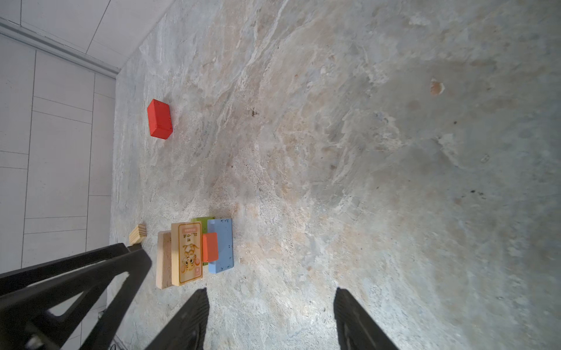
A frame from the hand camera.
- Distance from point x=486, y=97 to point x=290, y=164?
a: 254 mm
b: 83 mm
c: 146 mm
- c
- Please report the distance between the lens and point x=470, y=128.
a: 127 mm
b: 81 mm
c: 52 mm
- a
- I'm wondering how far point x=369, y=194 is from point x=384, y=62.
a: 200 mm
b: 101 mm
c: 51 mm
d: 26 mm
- b
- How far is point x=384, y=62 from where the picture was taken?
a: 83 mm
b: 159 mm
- b
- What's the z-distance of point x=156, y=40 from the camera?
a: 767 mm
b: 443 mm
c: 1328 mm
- b
